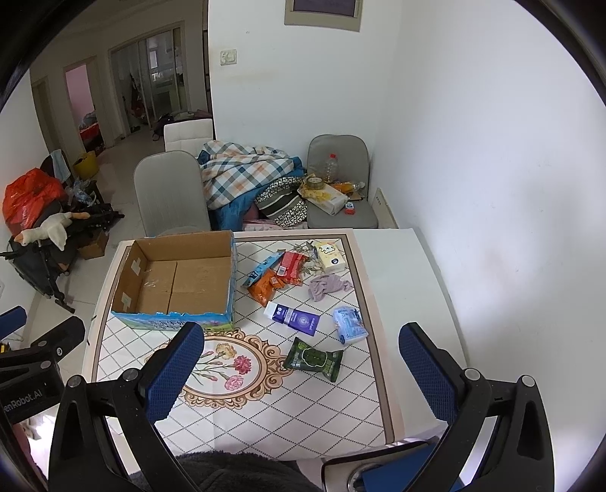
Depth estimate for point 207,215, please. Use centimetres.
109.3 centimetres
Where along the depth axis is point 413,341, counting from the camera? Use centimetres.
9.4 centimetres
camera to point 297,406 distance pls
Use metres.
0.445 metres
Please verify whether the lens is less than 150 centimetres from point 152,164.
Yes
